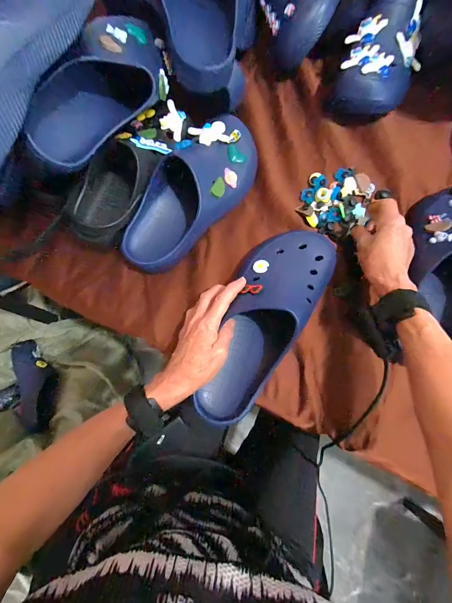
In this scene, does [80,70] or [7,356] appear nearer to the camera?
[80,70]

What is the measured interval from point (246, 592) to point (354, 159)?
1.857 ft

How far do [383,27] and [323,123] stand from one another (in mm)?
143

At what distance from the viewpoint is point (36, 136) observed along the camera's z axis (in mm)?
317

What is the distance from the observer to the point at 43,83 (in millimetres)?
304

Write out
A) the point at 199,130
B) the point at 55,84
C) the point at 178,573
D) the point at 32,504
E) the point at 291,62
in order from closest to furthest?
1. the point at 178,573
2. the point at 32,504
3. the point at 55,84
4. the point at 199,130
5. the point at 291,62

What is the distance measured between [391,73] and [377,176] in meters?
0.14

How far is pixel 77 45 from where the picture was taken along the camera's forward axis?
1.046ft

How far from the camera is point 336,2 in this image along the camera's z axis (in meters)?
0.42

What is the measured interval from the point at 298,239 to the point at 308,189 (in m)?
0.13

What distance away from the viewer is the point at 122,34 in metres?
0.38

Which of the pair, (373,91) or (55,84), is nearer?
(55,84)

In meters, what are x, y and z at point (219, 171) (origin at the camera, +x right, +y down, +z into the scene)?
(-0.009, -0.189, 0.411)

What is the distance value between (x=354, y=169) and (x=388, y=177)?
0.197ft

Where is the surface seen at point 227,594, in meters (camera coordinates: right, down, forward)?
(0.001, 0.208, 0.201)

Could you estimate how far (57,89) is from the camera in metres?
0.32

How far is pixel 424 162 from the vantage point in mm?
474

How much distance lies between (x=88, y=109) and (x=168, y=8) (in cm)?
16.9

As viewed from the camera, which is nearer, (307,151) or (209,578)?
(209,578)

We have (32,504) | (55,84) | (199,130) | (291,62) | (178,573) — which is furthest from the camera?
(291,62)

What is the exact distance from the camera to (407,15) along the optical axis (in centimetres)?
43.5

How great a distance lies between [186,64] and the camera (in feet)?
1.27

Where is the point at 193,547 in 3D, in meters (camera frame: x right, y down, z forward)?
(-0.030, 0.227, 0.261)
